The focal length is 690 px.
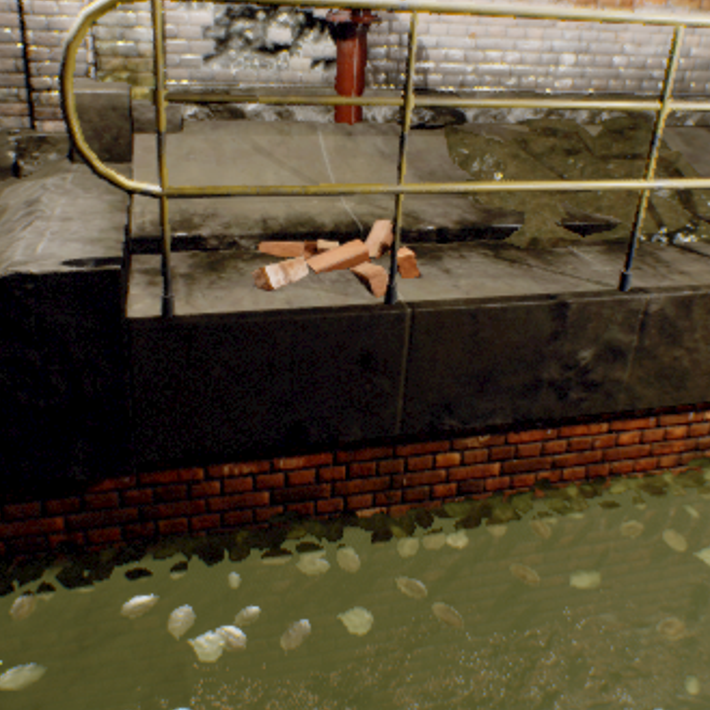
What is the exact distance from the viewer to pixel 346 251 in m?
3.56

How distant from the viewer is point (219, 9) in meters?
4.35

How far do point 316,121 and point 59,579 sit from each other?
3.27 meters

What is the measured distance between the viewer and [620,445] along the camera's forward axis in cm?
404

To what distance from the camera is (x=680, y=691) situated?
538cm

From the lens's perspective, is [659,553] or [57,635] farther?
[659,553]

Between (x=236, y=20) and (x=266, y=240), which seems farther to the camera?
(x=236, y=20)

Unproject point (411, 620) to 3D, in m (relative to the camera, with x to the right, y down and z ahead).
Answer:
(0.32, 1.50, 4.26)

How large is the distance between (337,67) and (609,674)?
4.55 metres

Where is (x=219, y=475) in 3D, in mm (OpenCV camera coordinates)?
(-657, 555, 3413)

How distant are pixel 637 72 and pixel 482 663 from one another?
450 cm

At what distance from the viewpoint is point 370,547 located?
12.8ft

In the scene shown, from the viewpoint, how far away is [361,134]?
4.74 m

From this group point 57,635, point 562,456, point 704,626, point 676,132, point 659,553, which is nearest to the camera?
point 57,635

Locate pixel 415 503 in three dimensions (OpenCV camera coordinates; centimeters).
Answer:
(32, 76, 384)

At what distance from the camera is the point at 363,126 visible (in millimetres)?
4793

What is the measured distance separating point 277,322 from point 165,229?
24.6 inches

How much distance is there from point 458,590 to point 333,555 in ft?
2.83

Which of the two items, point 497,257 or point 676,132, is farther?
point 676,132

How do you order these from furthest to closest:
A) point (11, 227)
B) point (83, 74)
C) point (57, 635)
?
point (83, 74) → point (57, 635) → point (11, 227)

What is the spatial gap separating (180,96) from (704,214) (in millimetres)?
3546

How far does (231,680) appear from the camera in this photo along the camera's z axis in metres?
4.10

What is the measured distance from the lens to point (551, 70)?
5172 millimetres
